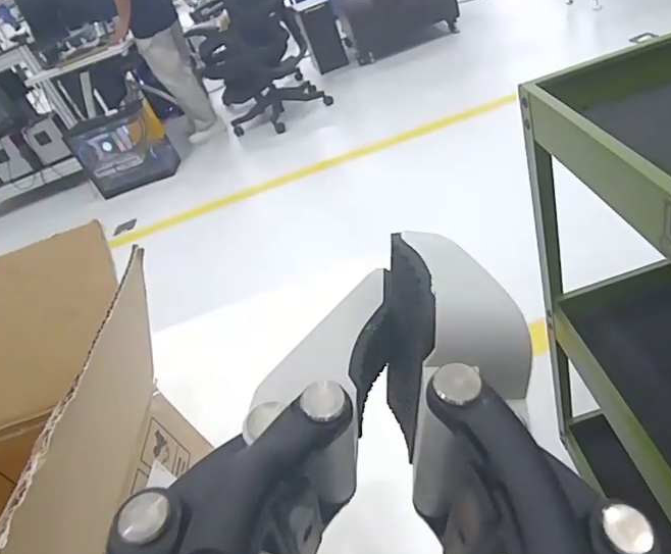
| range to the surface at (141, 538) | 69 mm |
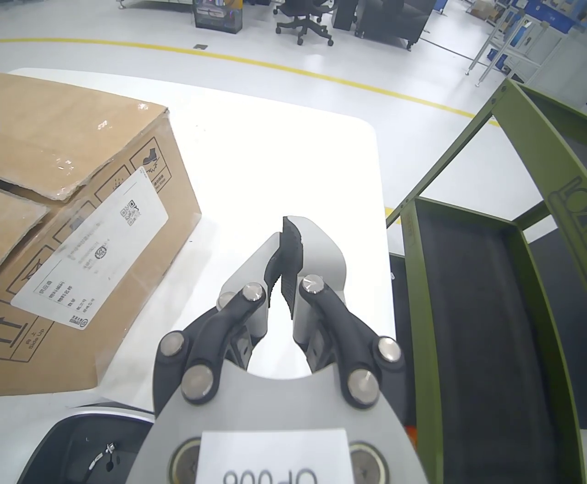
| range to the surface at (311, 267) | 94 mm |
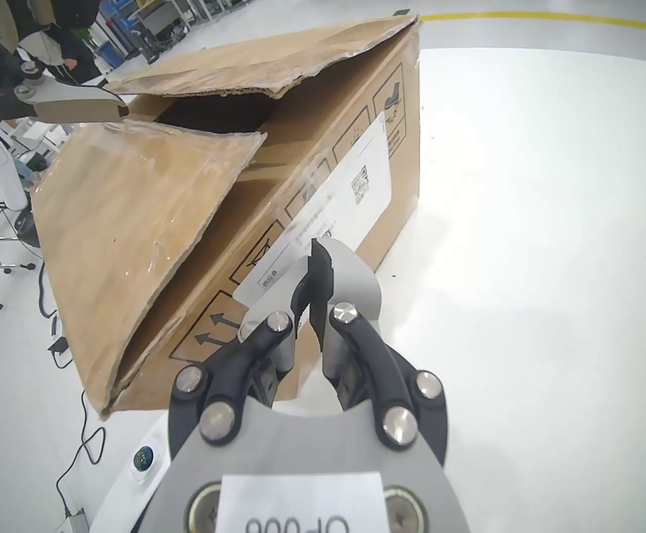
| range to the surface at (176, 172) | 112 mm |
